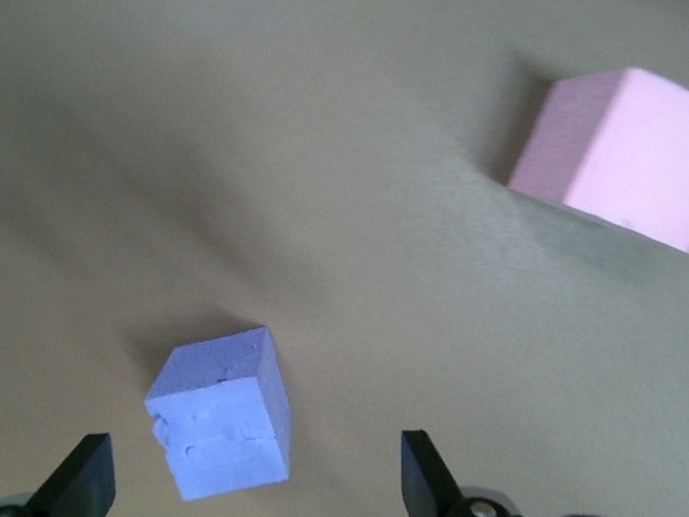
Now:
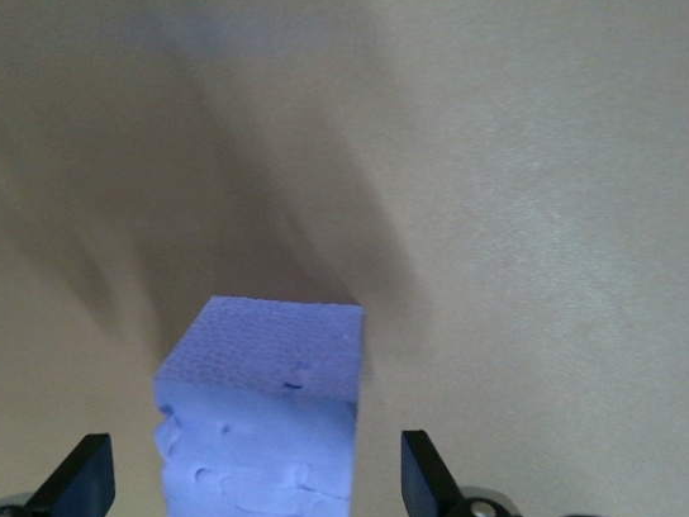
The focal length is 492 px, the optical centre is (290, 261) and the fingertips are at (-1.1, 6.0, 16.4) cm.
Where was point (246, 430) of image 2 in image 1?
[205, 414]
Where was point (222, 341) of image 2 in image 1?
[181, 370]
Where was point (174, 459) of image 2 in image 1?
[170, 446]
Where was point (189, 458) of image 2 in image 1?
[178, 442]
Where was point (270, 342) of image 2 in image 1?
[210, 362]
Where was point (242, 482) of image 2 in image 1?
[213, 447]
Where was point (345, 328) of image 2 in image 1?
[254, 342]
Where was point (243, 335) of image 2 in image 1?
[194, 363]
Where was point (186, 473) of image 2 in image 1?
[180, 452]
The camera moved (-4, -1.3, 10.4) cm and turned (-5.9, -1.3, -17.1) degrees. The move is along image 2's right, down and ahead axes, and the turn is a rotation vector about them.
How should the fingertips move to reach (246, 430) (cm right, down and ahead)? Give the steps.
Same point in image 1: (205, 414)
Lens distortion: small
With the camera's turn undone = (205, 414) rotated by (5.9, 1.3, 17.1) degrees = (185, 331)
Shift in y = 331 - 430 = -99 px
Pixels from centre = 331 - 261 = 70 px
Depth = (focal length * move down - pixels from centre * move ahead) / shift = (492 * (-1.3) - 70 * 10.4) / (-99) = (-639.6 - 728) / (-99) = -1367.6 / (-99) = 13.8 cm
Right of the camera = (x - centre x) * depth / focal length = (246 - 290) * 13.8 / 492 = -1.2 cm
Down from the camera = (y - centre y) * depth / focal length = (430 - 261) * 13.8 / 492 = 4.7 cm
From the fingertips = (right, down, depth) - fingertips = (-1.2, 4.7, 13.8) - (-1.1, 6.0, 16.4) = (-0.1, -1.3, -2.6) cm
Between the fingers? maybe
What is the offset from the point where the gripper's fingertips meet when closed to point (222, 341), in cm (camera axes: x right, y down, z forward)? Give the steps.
Same point in image 1: (181, 370)
Lens distortion: small
With the camera's turn undone = (181, 370) rotated by (5.9, 1.3, 17.1) degrees = (175, 284)
Shift in y = 284 - 341 = -57 px
Pixels from centre = 284 - 261 = 23 px
Depth = (focal length * move down - pixels from centre * move ahead) / shift = (492 * (-1.3) - 23 * 10.4) / (-57) = (-639.6 - 239.2) / (-57) = -878.8 / (-57) = 15.4 cm
Right of the camera = (x - centre x) * depth / focal length = (222 - 290) * 15.4 / 492 = -2.1 cm
Down from the camera = (y - centre y) * depth / focal length = (341 - 261) * 15.4 / 492 = 2.5 cm
From the fingertips = (right, down, depth) - fingertips = (-2.1, 2.5, 15.4) - (-1.1, 6.0, 16.4) = (-1.0, -3.5, -1.0) cm
Between the fingers? no
